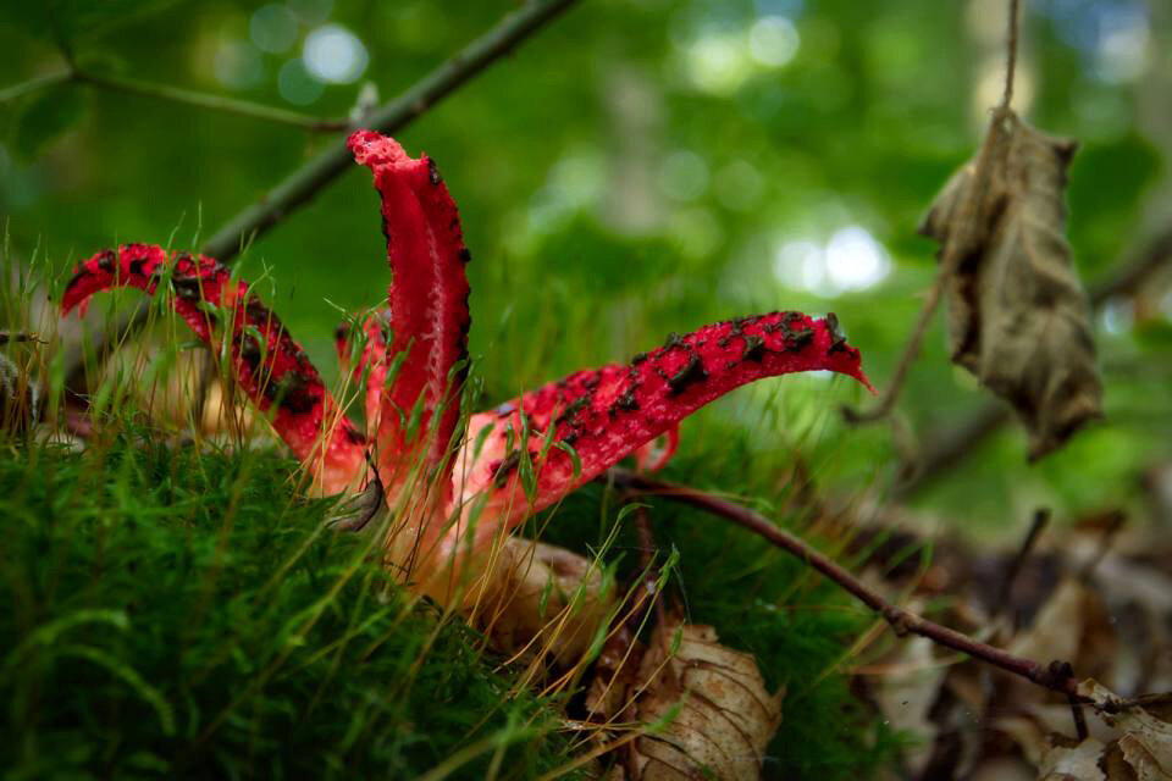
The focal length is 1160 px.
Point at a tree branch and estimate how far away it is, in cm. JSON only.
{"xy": [856, 586], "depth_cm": 18.4}
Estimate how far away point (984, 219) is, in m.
0.227
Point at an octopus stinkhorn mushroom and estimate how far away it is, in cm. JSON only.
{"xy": [429, 369], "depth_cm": 16.8}
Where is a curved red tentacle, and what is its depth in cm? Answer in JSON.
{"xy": [633, 408], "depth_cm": 16.4}
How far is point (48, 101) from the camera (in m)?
0.248
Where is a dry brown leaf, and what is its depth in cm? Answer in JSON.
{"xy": [1018, 283], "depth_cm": 21.8}
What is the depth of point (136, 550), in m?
0.133
